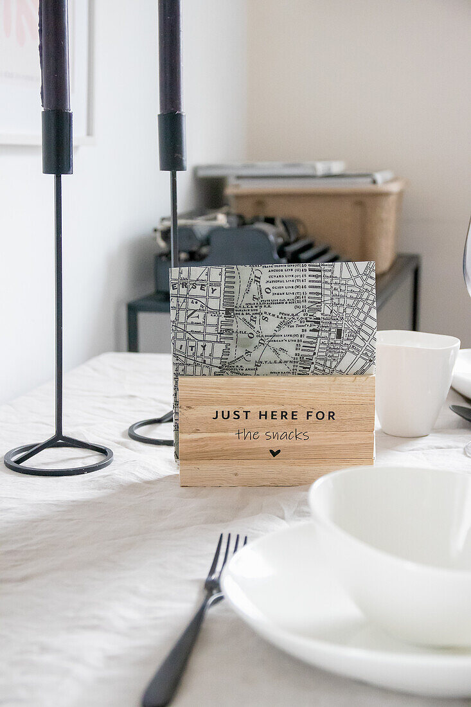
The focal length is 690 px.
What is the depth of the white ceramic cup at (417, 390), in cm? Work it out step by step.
Opposite edges: (416, 331), (416, 437)
Real size: about 10.5 cm
Size in the image = 437 - 331 = 106 px
Distance from the camera = focal length * real size / size in the image = 690 * 10.5 / 106 = 68.3 cm
